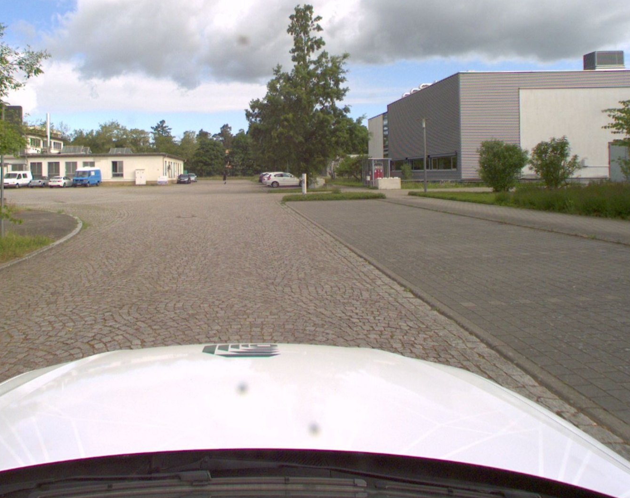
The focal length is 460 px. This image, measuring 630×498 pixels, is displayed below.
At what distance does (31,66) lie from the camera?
5457mm

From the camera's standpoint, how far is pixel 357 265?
7662 mm

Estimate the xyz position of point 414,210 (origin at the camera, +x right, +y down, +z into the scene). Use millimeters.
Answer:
(3374, -1416, 16956)

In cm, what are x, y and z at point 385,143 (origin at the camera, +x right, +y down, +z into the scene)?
(793, -1229, 5477)

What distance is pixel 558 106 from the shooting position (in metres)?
37.3

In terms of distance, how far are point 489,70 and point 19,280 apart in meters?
37.0

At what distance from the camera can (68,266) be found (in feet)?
24.1

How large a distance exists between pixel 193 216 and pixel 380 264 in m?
10.3

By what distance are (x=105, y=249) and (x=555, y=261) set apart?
8.00 meters

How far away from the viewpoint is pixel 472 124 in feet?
120

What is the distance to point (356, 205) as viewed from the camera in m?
19.5

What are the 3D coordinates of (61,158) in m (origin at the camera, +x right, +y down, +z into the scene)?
(-33.96, -11.59, 55.95)

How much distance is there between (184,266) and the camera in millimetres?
7512

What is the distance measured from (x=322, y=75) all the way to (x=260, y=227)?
2199cm

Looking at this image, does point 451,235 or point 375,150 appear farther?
point 375,150

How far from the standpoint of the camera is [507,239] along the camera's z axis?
10.1 metres

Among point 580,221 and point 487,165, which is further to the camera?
point 487,165

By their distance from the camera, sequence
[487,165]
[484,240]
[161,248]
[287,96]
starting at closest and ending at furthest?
[161,248] < [484,240] < [487,165] < [287,96]

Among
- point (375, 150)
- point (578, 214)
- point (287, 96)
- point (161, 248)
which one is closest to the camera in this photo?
point (161, 248)

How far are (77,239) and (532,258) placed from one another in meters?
9.45

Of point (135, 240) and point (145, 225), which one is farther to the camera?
point (145, 225)

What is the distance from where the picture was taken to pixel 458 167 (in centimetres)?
3748

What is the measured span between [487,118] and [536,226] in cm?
2767
